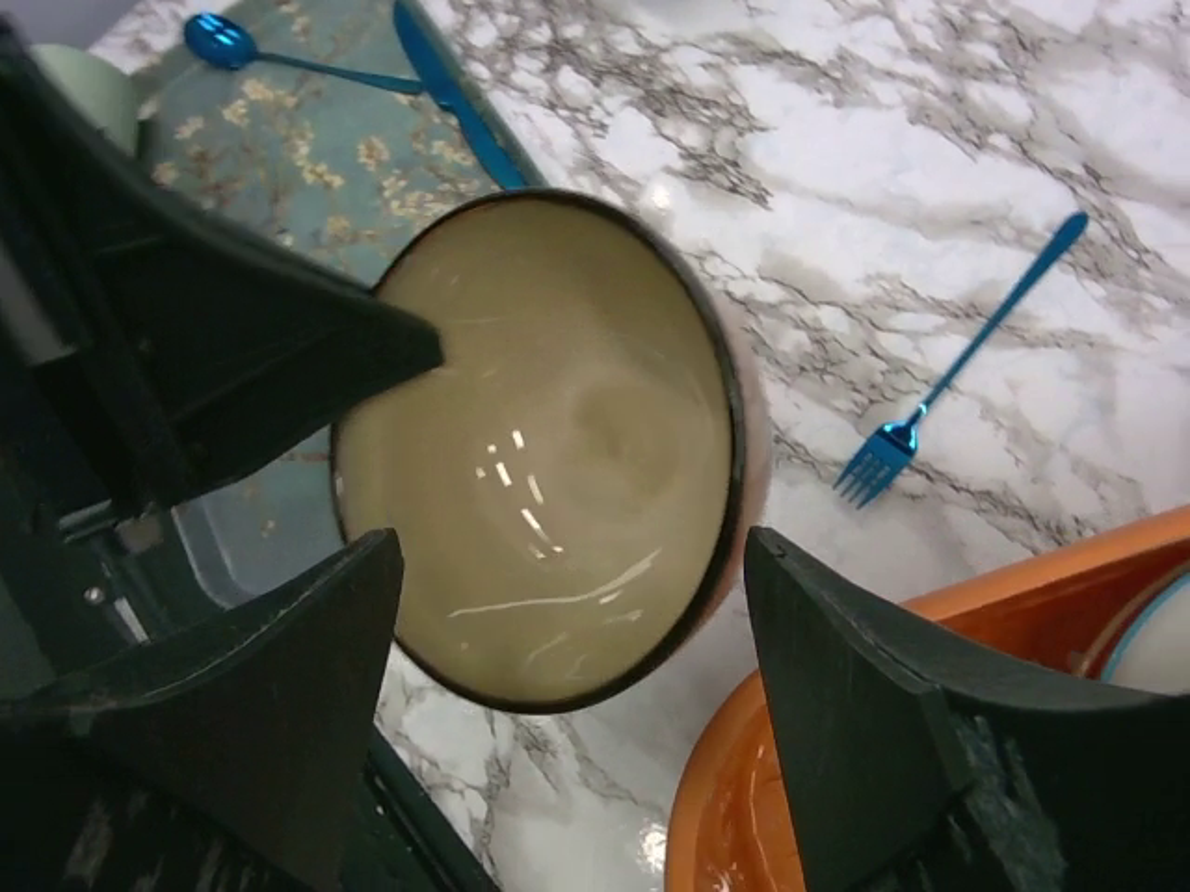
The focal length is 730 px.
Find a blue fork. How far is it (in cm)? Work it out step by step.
Location: (889, 446)
Edge pixels: (847, 498), (1087, 216)
Size in pixels = √((1087 − 847)² + (498 − 216)²) = 370 px
Real size ≈ 20.8 cm
Depth = focal length × real size / size in pixels = 730 × 20.8 / 370 = 41.0 cm
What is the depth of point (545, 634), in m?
0.203
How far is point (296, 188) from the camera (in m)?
0.514
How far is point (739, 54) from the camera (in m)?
0.476
